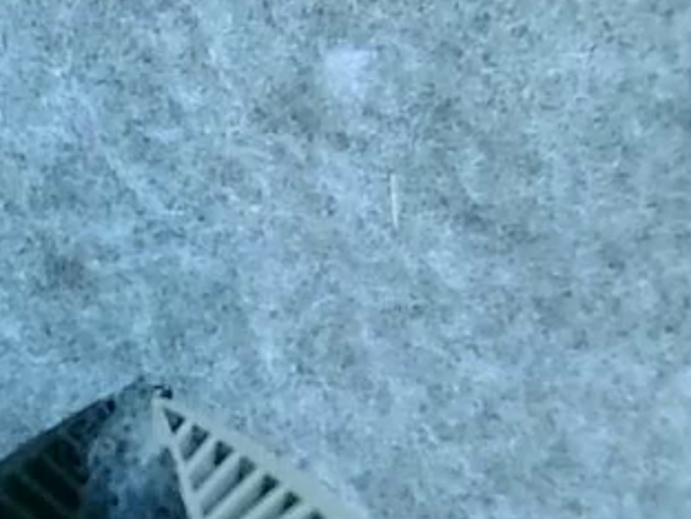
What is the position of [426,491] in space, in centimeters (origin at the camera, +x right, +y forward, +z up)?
(1.0, 13.5, -3.1)

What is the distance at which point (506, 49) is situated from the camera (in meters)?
0.142

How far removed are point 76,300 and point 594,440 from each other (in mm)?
72

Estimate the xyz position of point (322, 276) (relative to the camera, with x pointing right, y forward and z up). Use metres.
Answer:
(-0.003, 0.134, -0.002)

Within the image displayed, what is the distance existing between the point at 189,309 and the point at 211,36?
0.120 feet

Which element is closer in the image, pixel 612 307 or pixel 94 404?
pixel 94 404

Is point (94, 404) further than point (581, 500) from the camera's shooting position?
No

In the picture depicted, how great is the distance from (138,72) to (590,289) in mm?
68

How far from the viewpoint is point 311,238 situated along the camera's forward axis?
5.27 inches

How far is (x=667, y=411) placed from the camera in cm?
14.3

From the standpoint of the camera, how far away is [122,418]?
117mm

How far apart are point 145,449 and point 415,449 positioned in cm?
3.9

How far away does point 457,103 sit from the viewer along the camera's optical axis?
0.459ft

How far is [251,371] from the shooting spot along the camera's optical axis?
131 millimetres

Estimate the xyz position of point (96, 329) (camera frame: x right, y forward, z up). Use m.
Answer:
(-0.032, 0.127, -0.009)

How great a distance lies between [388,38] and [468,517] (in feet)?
0.213

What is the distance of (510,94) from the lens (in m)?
0.142

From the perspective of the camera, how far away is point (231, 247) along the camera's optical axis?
0.131 m

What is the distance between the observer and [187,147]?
0.131 metres

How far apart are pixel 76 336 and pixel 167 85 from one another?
0.116ft
